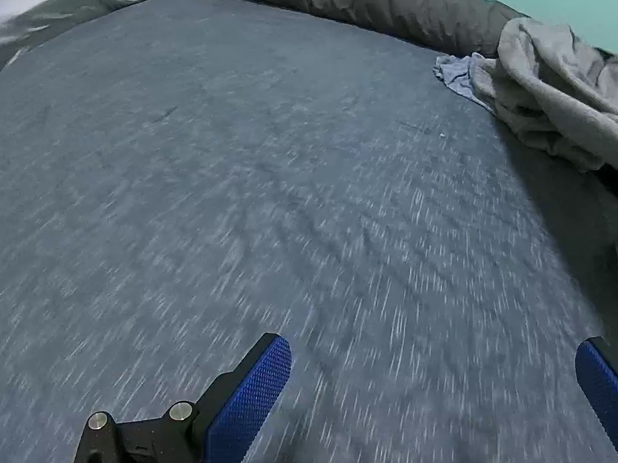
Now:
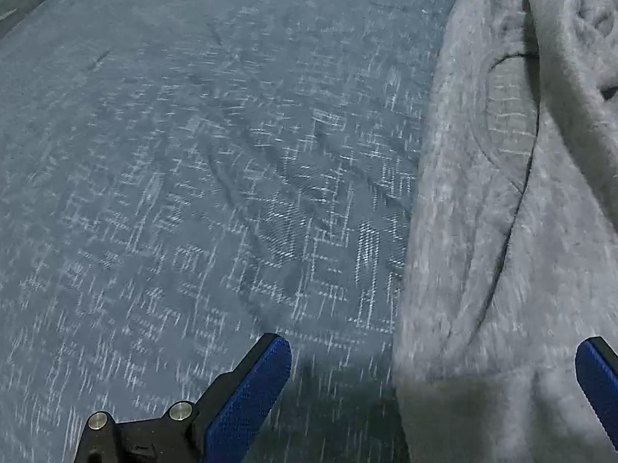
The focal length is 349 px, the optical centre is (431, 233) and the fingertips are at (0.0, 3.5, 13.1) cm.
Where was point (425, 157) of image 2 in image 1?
[439, 264]
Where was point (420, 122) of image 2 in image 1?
[436, 236]
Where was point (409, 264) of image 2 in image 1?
[428, 339]
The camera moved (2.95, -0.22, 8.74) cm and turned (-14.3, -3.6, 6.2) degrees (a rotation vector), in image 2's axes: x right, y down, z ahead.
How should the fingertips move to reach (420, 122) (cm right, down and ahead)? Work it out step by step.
Same point in image 1: (436, 236)
Lens distortion: small
With the camera's turn undone = (436, 236) rotated by (14.3, 3.6, -6.2) degrees = (454, 145)
Disparity in x = 454 - 420 = 34 px
Pixels from centre = 454 - 431 = 23 px
Depth = (focal length * move right - pixels from centre * move ahead) / disparity = (349 * 2.95 - 23 * 8.74) / 34 = (1029.55 - 201.02) / 34 = 828.53 / 34 = 24.4 cm
Right of the camera: about -0.8 cm
Down from the camera: about -8.1 cm
From the fingertips = (right, down, depth) - fingertips = (-0.8, -8.1, 24.4) - (0.0, 3.5, 13.1) = (-0.8, -11.6, 11.3) cm
Between the fingers? no
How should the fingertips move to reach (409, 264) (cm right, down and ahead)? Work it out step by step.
Same point in image 1: (428, 339)
Lens distortion: small
With the camera's turn undone = (428, 339) rotated by (14.3, 3.6, -6.2) degrees = (456, 248)
Disparity in x = 456 - 409 = 47 px
Pixels from centre = 456 - 431 = 25 px
Depth = (focal length * move right - pixels from centre * move ahead) / disparity = (349 * 2.95 - 25 * 8.74) / 47 = (1029.55 - 218.5) / 47 = 811.05 / 47 = 17.3 cm
Right of the camera = (x - centre x) * depth / focal length = (409 - 431) * 17.3 / 349 = -1.1 cm
Down from the camera = (y - centre y) * depth / focal length = (264 - 233) * 17.3 / 349 = 1.5 cm
From the fingertips = (right, down, depth) - fingertips = (-1.1, 1.5, 17.3) - (0.0, 3.5, 13.1) = (-1.1, -2.0, 4.2) cm
Between the fingers? no
